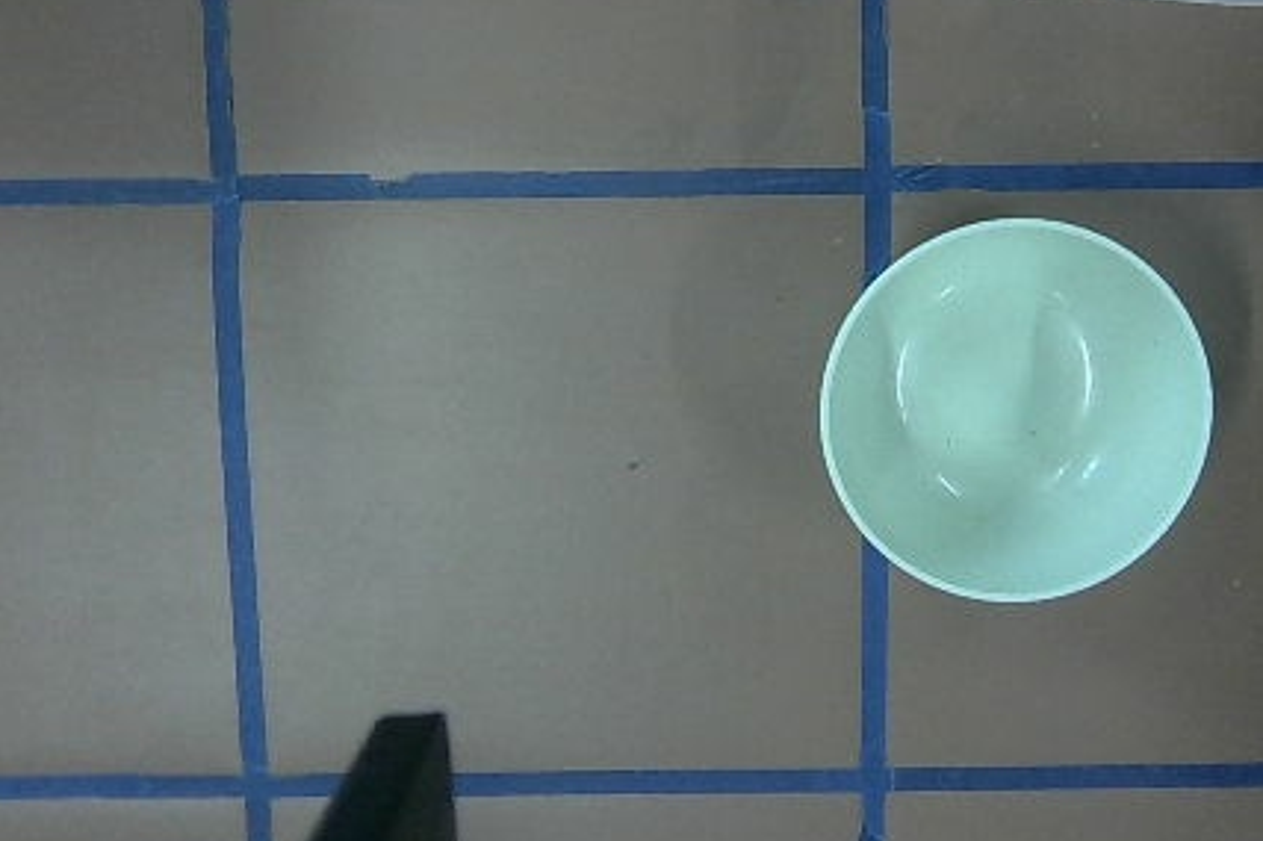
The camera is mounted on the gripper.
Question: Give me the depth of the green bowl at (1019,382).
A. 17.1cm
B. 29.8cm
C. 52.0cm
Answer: C. 52.0cm

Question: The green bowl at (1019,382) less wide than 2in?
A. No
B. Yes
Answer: A. No

